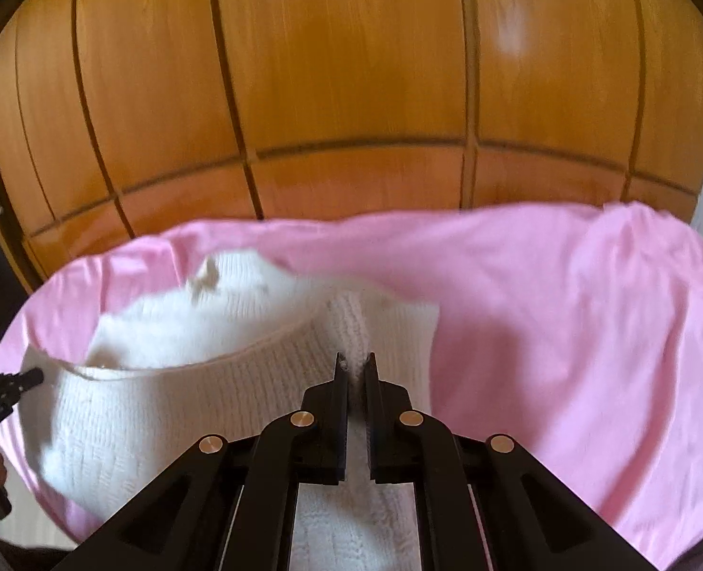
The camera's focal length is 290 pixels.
Q: Which is the closer of the two, the point at x=554, y=395 or the point at x=461, y=265? Reply in plain English.
A: Of the point at x=461, y=265 and the point at x=554, y=395, the one nearer the lens is the point at x=554, y=395.
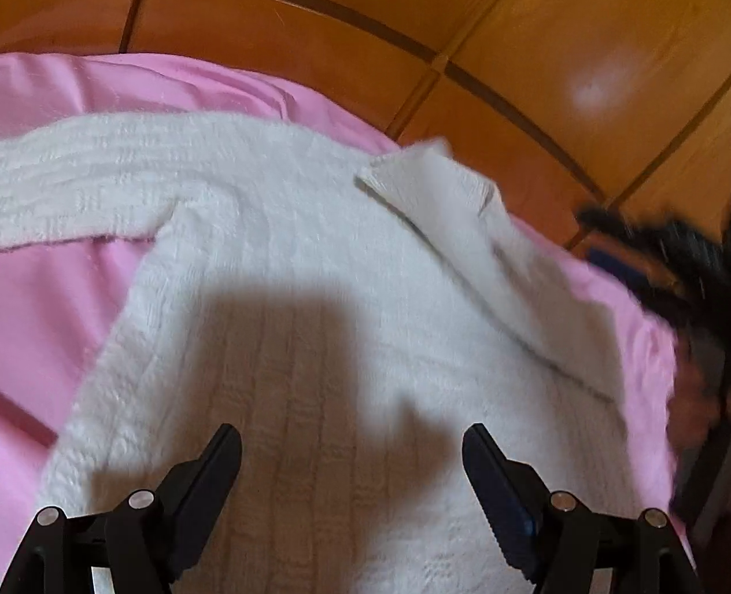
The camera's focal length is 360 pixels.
Q: Which is the closer of the two, the point at x=496, y=417 or the point at x=246, y=389? Reply in plain English.
A: Of the point at x=246, y=389 and the point at x=496, y=417, the one nearer the lens is the point at x=246, y=389.
